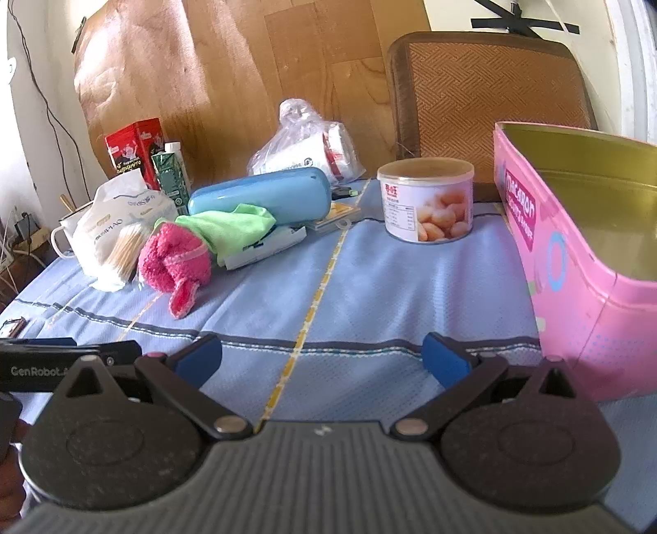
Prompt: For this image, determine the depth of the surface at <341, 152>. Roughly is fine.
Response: ~388 mm

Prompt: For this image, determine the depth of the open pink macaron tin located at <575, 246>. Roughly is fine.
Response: ~90 mm

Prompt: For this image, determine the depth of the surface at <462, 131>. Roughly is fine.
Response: ~389 mm

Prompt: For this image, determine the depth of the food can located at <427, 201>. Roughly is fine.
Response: ~212 mm

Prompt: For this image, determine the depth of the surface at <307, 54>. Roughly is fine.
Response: ~411 mm

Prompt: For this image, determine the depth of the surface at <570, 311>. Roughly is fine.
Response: ~92 mm

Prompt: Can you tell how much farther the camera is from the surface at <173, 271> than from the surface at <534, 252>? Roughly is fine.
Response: ~62 mm

